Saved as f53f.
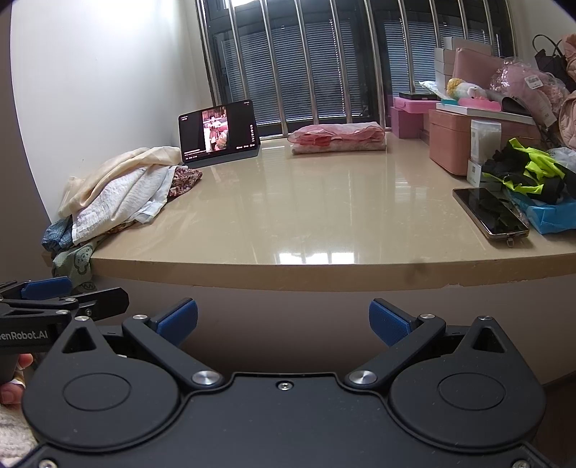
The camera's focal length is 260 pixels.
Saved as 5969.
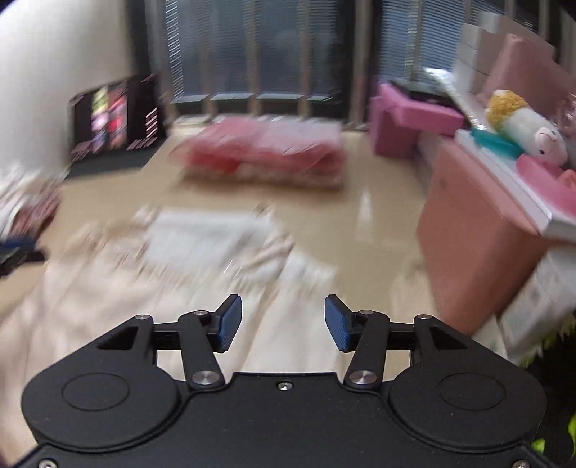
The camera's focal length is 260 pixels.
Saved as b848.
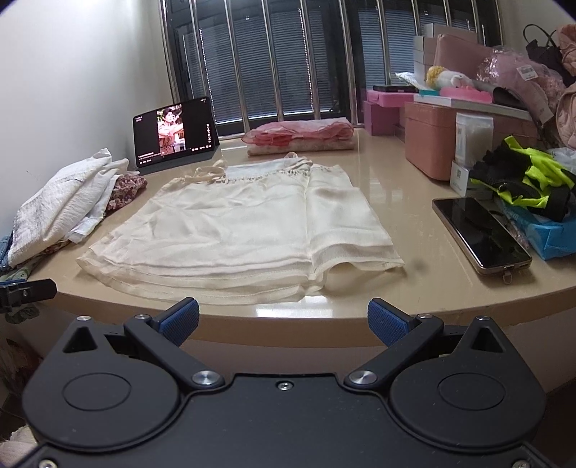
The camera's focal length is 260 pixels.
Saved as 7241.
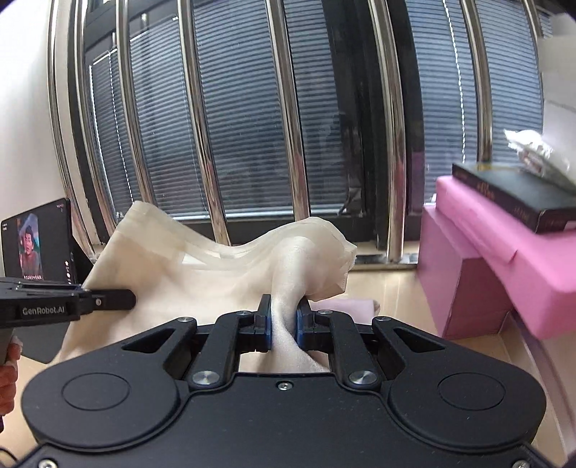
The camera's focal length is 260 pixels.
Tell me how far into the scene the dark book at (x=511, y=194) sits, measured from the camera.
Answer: 144 mm.
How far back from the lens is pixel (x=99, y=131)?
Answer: 482 mm.
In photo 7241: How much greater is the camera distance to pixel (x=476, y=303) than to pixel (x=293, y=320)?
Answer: 92 mm.
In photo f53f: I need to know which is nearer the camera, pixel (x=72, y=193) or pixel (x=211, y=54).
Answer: Pixel (x=72, y=193).
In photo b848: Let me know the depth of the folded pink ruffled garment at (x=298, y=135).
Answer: 634 mm.
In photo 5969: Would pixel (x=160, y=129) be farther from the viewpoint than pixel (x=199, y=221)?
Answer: Yes.
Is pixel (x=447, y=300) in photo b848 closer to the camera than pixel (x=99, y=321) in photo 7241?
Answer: No.
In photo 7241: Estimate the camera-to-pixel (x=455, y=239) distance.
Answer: 213 mm.
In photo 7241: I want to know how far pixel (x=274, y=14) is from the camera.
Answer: 259 mm.
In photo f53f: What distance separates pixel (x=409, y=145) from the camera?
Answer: 726 mm.
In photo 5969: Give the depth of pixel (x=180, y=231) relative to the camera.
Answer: 328 mm.
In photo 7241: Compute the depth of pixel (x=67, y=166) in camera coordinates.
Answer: 456 mm.
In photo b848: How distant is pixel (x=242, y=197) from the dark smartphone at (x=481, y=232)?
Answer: 359 mm.
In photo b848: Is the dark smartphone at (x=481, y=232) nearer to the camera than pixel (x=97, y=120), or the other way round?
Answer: The dark smartphone at (x=481, y=232).
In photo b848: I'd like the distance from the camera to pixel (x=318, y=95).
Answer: 845 mm.
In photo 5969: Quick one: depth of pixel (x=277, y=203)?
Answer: 383 mm.
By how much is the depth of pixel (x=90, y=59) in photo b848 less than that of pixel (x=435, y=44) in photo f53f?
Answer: 168 mm.
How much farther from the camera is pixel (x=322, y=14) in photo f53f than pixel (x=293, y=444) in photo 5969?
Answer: 745 mm.
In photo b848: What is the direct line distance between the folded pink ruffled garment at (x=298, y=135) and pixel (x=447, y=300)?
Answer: 541 mm.
